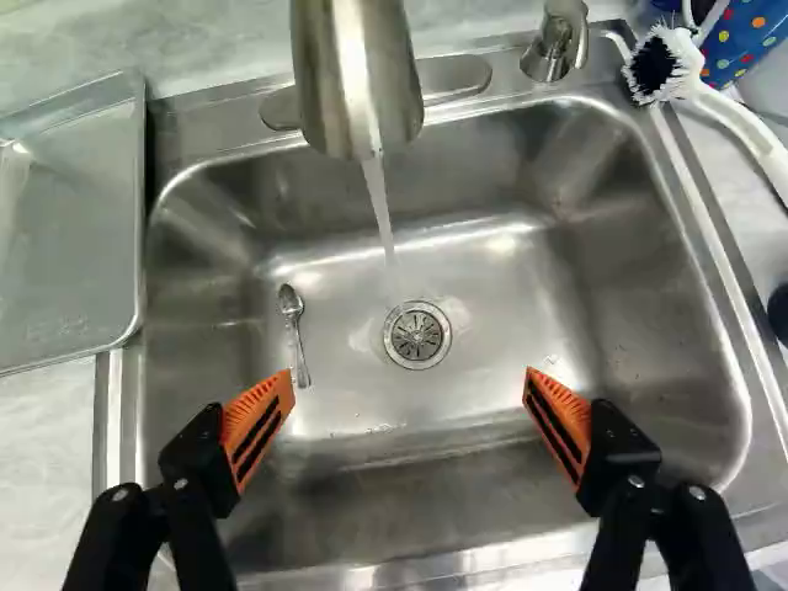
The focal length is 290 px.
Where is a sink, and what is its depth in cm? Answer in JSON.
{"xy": [494, 334], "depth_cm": 48.1}
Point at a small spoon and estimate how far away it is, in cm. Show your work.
Location: (296, 334)
Edge pixels: (286, 283), (307, 387)
Apparent size = √((307 - 286)² + (387 - 283)²) = 106 px
Physical size ≈ 17.3 cm
Depth = focal length · physical size / apparent size = 290 · 17.3 / 106 = 47.3 cm
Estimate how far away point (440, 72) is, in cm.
32.4
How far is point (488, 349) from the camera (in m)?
0.479
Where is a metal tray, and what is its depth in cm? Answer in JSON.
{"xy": [67, 233], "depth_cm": 30.7}
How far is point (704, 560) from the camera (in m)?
0.079
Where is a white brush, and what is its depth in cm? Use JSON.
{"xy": [725, 104], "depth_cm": 27.5}
